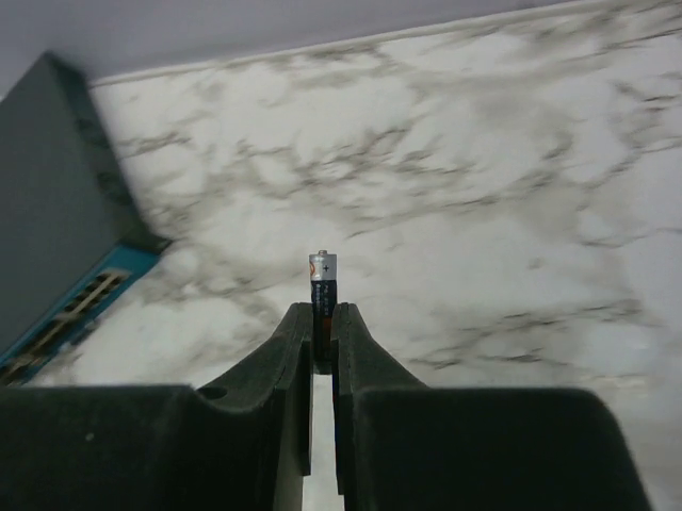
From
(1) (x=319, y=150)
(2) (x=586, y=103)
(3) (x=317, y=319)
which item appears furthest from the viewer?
(1) (x=319, y=150)

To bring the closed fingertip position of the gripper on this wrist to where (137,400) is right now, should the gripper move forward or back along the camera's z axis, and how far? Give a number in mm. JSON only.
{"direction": "back", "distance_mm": 116}

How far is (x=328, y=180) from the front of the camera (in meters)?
0.311

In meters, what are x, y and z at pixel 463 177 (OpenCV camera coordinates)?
(0.077, -0.052, 0.269)

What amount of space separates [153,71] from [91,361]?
0.968 feet

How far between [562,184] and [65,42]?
481 mm

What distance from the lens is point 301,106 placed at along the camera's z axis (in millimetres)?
338

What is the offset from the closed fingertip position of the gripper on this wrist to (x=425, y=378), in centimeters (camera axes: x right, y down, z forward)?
(5.5, 5.3, 10.1)

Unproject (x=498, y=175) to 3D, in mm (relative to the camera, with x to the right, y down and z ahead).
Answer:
(96, -52, 260)

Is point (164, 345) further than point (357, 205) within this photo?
Yes

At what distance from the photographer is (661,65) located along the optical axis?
0.776ft

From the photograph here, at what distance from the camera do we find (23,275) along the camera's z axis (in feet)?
1.213

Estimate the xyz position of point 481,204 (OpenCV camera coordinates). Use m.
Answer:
(0.086, -0.033, 0.261)

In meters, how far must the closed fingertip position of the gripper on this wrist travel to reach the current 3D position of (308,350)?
0.049

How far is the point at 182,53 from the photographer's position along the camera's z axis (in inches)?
15.95

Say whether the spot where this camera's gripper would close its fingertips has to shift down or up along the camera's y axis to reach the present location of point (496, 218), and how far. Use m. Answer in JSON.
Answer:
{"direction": "up", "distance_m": 0.043}

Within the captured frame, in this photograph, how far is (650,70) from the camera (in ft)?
0.782

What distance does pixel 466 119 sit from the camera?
0.911 feet

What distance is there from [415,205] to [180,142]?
0.240 m

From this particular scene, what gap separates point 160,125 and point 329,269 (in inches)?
13.40

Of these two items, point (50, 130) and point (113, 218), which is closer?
point (113, 218)

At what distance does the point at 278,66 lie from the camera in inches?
14.12

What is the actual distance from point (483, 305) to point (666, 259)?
95 millimetres

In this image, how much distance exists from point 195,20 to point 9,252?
27.4 cm

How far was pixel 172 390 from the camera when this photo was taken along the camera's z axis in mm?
34

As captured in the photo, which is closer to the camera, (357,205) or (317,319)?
(317,319)

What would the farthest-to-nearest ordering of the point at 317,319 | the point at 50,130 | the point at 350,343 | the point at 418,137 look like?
the point at 50,130
the point at 418,137
the point at 317,319
the point at 350,343
